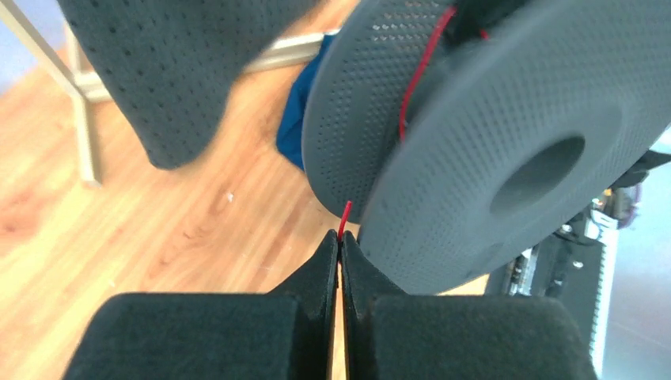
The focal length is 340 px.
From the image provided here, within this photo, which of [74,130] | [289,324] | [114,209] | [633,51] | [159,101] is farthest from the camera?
[74,130]

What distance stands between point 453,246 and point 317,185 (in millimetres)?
79

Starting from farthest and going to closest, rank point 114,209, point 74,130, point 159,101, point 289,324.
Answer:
point 74,130 > point 114,209 > point 159,101 > point 289,324

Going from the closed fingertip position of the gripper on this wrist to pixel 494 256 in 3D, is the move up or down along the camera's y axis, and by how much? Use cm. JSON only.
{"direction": "down", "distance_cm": 2.2}

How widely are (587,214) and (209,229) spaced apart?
1.790 feet

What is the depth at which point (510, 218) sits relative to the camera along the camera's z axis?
18.8 cm

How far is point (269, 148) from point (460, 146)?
1.310 ft

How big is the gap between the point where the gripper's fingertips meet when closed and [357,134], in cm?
5.6

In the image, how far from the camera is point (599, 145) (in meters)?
0.170

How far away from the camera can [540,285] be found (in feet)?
1.508

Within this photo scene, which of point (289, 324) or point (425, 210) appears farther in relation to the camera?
point (425, 210)

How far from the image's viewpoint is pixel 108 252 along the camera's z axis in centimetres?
40.4

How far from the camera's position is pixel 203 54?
384 millimetres

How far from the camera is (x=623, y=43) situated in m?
0.119

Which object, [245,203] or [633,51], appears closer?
[633,51]

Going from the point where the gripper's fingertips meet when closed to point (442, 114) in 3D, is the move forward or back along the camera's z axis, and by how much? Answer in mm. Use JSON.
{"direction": "back", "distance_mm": 45}

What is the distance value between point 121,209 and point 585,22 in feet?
1.584

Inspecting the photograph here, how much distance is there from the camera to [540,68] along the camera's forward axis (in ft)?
0.357

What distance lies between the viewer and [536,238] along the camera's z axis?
0.750 feet

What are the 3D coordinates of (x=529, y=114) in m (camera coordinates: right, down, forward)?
(0.069, -0.029, 0.124)

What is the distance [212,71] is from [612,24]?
401 mm

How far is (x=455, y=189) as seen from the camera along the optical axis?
0.446ft

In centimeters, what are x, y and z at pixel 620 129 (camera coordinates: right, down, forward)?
(13.8, -3.2, 16.7)

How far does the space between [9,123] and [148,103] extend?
289 mm

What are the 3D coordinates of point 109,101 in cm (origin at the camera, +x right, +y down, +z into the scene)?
(-33.0, -13.1, 48.1)

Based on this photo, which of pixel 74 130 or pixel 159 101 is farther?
pixel 74 130

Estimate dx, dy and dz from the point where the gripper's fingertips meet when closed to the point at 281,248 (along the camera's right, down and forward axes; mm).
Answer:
(-76, 51, 285)
